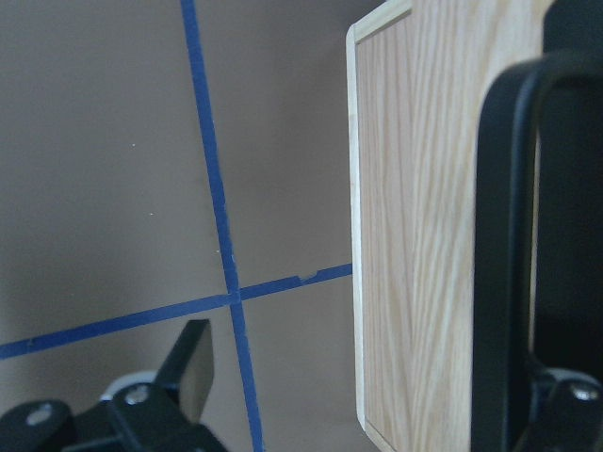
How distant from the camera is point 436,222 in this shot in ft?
0.84

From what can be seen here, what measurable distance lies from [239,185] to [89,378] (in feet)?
0.57

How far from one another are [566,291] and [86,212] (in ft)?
0.93

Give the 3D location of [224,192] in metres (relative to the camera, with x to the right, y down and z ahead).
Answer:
(-0.063, -0.024, 0.330)

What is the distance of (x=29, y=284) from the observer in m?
0.29

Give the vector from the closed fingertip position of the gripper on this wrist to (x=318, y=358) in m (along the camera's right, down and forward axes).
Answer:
(-0.003, 0.075, 0.216)

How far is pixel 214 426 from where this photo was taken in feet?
1.15

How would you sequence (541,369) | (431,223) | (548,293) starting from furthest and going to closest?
(431,223) → (548,293) → (541,369)

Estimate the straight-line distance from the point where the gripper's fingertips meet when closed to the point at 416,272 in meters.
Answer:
0.14

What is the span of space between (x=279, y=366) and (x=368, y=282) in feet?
0.34

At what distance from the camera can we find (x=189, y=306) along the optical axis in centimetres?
33.1

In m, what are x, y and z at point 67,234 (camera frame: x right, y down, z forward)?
(-0.163, 0.007, 0.296)

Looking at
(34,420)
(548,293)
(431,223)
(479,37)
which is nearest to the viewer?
(34,420)

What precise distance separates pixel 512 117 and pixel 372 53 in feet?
0.71

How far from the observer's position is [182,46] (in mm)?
307

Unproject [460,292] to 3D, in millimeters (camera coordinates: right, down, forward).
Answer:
(83, 37, 241)

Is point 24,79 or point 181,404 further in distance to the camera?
point 24,79

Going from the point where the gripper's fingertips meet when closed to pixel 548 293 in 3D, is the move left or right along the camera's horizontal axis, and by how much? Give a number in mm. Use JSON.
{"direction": "right", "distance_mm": 64}

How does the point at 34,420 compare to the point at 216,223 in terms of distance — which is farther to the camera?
the point at 216,223

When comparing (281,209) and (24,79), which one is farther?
(281,209)

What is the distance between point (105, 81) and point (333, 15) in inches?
6.87

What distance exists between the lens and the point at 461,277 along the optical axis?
0.786 ft

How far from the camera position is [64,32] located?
0.922 feet

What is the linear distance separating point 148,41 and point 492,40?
0.22 m

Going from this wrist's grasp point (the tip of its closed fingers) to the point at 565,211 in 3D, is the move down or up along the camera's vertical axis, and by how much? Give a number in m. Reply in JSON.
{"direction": "up", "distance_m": 0.043}

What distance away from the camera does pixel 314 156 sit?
0.35 meters

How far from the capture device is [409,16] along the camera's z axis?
0.26 meters
